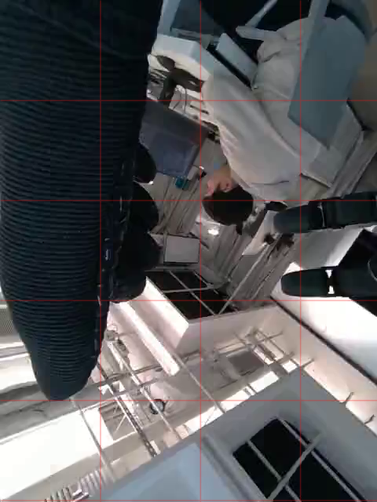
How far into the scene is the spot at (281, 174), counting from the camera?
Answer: 1.095 meters.
